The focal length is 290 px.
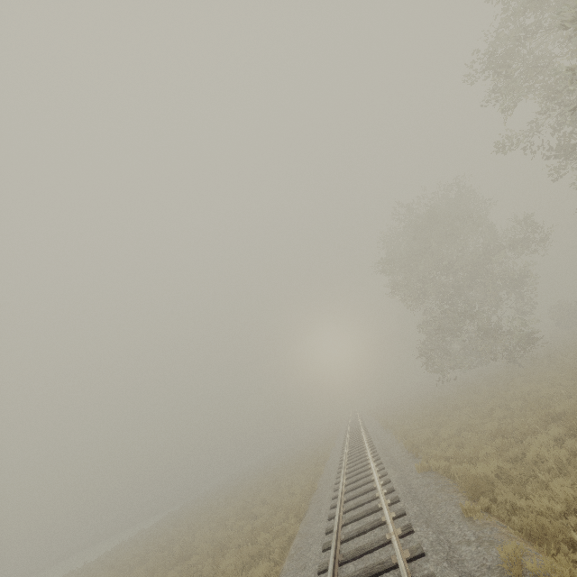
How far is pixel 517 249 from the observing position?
23203 mm

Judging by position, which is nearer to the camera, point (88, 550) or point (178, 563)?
point (178, 563)

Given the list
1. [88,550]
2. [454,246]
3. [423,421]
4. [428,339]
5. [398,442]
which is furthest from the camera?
[88,550]

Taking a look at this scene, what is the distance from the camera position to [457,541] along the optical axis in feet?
19.6

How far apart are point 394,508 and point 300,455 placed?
30071 mm

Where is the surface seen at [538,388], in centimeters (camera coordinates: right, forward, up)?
(1288, 1485, -513)

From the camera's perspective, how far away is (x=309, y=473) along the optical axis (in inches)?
828

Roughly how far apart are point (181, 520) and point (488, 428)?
90.9 ft

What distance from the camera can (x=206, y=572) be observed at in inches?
452

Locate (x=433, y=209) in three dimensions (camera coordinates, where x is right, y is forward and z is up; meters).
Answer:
(13.10, 26.11, 7.14)

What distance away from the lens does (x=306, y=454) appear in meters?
32.2

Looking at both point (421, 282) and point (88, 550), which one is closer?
point (421, 282)

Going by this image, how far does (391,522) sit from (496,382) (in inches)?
821

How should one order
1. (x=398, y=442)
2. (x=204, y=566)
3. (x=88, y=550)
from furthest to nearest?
1. (x=88, y=550)
2. (x=398, y=442)
3. (x=204, y=566)

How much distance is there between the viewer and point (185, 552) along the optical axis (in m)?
14.6

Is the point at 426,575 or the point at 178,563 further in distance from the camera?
the point at 178,563

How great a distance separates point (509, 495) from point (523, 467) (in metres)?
1.45

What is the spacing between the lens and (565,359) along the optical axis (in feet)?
61.7

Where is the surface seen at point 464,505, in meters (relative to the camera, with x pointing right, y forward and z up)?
(4.48, 7.34, -5.52)

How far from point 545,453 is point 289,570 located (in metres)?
7.86

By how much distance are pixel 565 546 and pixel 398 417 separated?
83.5 feet

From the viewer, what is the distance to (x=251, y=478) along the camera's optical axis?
34.6 meters
